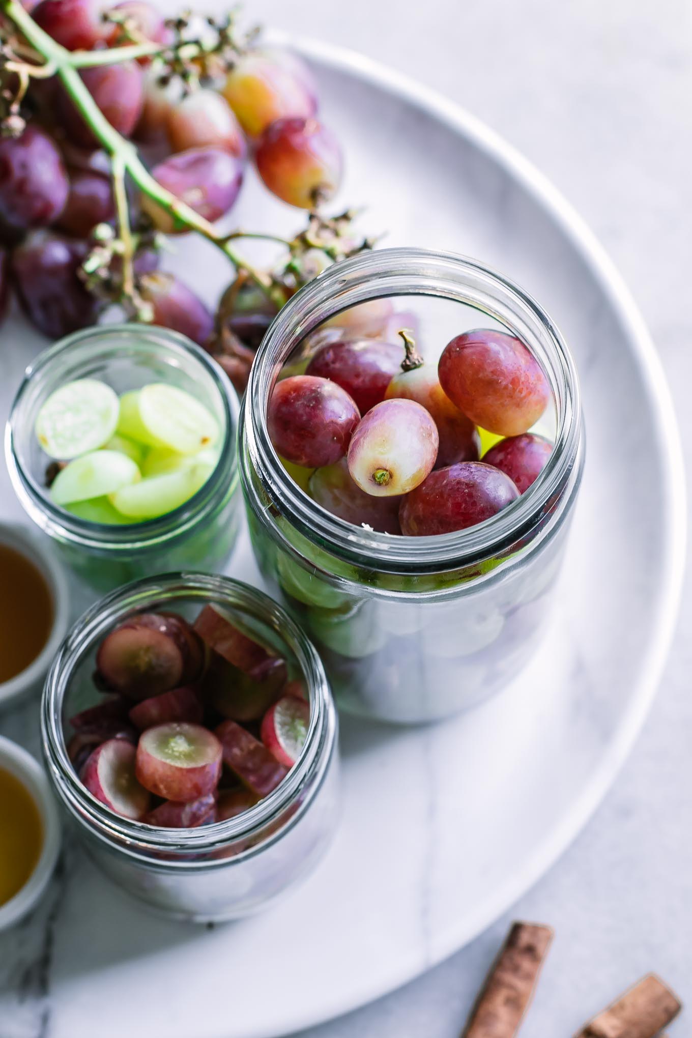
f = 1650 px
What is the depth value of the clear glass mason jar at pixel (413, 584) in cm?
Approximately 38.1cm
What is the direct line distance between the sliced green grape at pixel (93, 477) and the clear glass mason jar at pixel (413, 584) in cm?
Approximately 10.7cm
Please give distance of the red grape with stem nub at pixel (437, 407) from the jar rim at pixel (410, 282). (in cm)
Approximately 3.9cm
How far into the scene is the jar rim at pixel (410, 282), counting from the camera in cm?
Approximately 42.0cm
